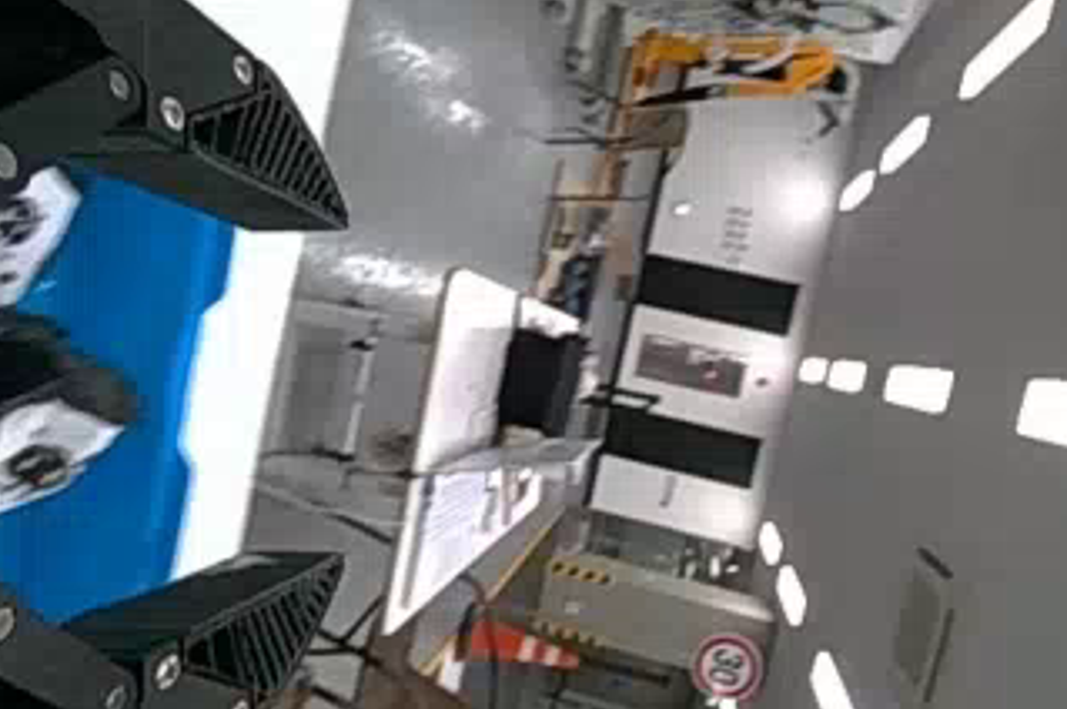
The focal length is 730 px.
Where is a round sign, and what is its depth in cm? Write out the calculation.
Location: (727, 670)
Edge pixels: (694, 668), (764, 668)
Apparent size = 764 − 694 = 70 px
Physical size ≈ 49.0 cm
Depth = focal length × physical size ÷ apparent size = 730 × 49.0 ÷ 70 = 511.0 cm
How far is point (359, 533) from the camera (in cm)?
271.3
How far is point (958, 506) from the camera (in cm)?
392.6
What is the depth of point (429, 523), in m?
1.188
